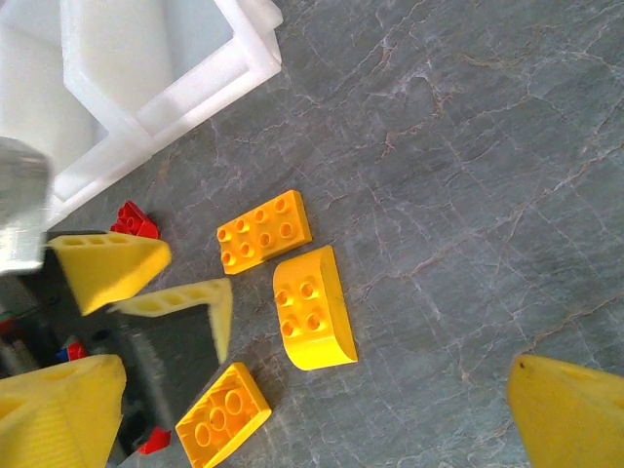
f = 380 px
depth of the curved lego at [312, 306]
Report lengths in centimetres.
The curved lego at [312, 306] sits about 19.4 cm away.
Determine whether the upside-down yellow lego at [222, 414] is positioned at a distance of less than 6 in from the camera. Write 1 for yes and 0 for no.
0
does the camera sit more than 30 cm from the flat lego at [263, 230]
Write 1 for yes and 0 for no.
0
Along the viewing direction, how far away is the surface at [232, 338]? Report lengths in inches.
It's 9.7 in away.
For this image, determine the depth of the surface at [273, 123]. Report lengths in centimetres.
The depth is 25.1 cm.
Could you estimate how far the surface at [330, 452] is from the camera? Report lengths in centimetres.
Depth: 20.0 cm.
